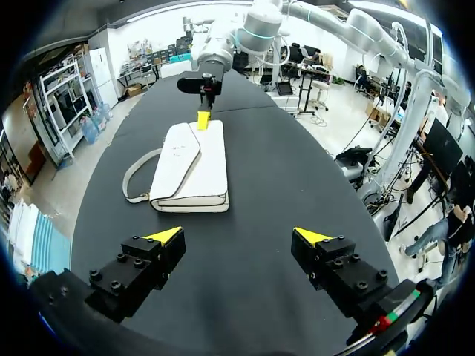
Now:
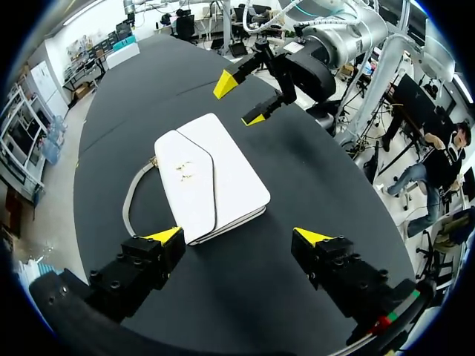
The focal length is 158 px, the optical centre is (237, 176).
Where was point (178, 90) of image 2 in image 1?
[212, 109]
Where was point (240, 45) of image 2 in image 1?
[287, 84]
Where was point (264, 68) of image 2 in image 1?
[307, 111]
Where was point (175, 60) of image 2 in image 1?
hidden
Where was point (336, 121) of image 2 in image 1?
[365, 171]
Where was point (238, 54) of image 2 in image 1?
[283, 93]
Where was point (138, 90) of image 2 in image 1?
[180, 101]
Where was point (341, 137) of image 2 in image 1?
[366, 188]
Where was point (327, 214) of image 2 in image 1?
hidden
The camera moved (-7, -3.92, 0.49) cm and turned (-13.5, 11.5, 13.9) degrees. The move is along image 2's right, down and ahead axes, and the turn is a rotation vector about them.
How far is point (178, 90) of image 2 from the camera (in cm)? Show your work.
Match in image 1: (212, 109)
Lens distortion: too large to triangulate
Estimated depth ≈ 43.5 cm
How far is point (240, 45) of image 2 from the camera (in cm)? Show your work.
Match in image 1: (287, 84)
Lens distortion: too large to triangulate
Estimated depth ≈ 149.1 cm
